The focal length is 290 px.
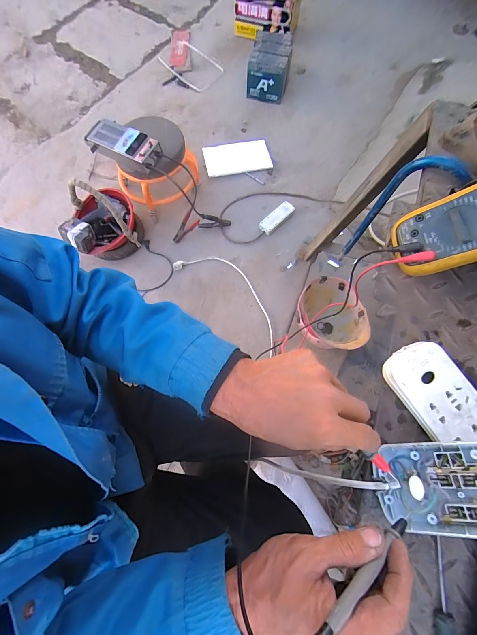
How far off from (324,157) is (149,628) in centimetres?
168.9

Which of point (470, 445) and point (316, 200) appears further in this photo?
point (316, 200)

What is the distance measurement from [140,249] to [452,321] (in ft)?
3.741

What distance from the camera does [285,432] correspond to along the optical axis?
24.5cm

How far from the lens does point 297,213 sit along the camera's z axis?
4.362 feet

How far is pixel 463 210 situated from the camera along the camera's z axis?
0.344m

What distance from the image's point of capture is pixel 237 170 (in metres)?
1.403

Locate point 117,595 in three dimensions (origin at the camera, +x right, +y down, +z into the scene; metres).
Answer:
(-0.113, 0.260, 0.273)

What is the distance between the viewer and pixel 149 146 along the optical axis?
104.9 cm

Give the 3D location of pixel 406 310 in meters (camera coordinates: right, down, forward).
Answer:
(0.219, -0.010, 0.381)

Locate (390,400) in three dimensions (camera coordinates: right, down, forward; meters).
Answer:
(0.179, 0.098, 0.344)

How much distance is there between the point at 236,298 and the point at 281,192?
0.598 meters

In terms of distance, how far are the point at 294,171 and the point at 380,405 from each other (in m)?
1.386

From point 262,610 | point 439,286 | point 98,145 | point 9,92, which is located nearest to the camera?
point 262,610

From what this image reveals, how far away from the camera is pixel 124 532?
39.8 centimetres

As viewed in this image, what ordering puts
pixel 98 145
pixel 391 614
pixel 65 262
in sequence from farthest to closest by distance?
pixel 98 145
pixel 65 262
pixel 391 614

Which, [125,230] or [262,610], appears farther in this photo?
[125,230]

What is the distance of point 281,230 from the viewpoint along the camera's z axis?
1.279 m

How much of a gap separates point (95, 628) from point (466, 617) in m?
0.343

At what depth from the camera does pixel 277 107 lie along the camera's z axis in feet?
5.366

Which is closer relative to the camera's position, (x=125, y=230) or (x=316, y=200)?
(x=125, y=230)

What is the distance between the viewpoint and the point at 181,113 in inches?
60.96

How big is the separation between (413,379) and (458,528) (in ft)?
0.453
